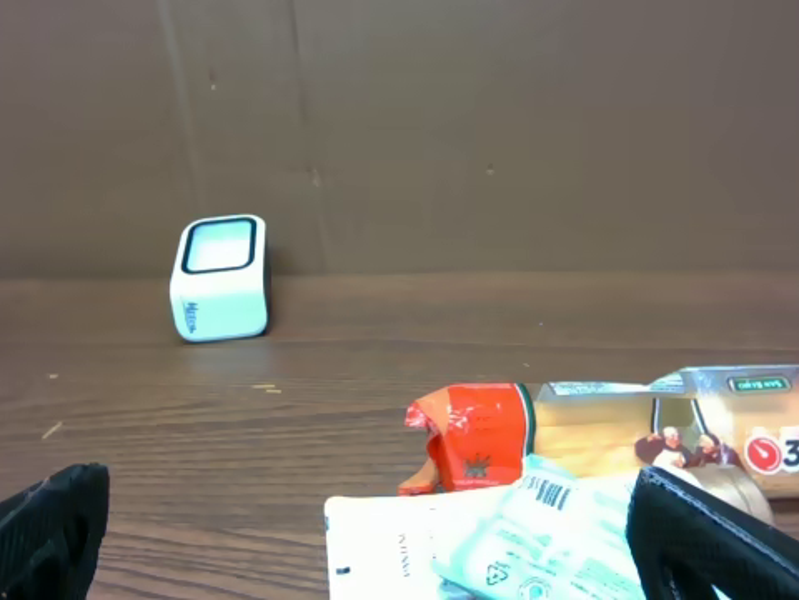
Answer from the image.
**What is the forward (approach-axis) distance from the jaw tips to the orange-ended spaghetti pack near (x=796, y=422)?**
Around 173 mm.

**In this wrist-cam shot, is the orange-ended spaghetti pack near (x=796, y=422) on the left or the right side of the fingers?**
Right.

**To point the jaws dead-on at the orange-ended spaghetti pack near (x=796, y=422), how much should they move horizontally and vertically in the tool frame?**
Right 241 mm / down 117 mm.

